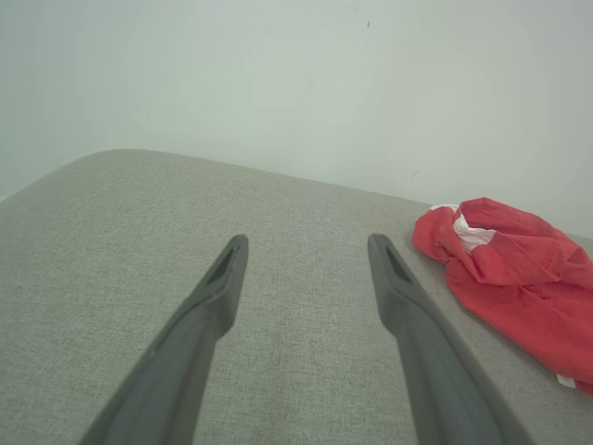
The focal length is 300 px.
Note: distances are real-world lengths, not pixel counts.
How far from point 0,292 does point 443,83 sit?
679mm

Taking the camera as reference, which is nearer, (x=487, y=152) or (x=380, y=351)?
(x=380, y=351)

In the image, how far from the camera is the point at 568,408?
0.708ft

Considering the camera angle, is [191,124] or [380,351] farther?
[191,124]

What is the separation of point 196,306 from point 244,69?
0.573 meters

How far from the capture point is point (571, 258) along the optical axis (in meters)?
0.269

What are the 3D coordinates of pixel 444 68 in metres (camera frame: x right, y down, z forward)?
(0.270, -0.282, 0.544)

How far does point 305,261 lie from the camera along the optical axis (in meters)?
0.296

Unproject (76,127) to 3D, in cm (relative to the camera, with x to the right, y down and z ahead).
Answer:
(-45.4, -19.6, 62.2)

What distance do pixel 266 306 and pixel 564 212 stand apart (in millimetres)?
785

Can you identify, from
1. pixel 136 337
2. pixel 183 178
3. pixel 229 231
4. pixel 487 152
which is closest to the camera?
pixel 136 337

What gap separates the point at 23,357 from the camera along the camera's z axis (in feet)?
0.613

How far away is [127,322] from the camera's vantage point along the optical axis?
0.216 m

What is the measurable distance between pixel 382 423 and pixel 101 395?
0.180 meters

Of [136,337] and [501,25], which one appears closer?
[136,337]

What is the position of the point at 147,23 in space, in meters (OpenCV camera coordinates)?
(-0.258, -0.346, 0.527)

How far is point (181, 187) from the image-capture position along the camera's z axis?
38.1cm

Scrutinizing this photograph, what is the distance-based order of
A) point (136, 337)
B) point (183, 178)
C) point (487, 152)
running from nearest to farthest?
point (136, 337)
point (183, 178)
point (487, 152)

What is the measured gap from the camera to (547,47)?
51.8 cm

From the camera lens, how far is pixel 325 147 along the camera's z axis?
0.624m

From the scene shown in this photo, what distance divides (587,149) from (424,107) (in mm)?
372

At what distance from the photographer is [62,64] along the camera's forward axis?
563 millimetres

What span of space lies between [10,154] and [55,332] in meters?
0.688
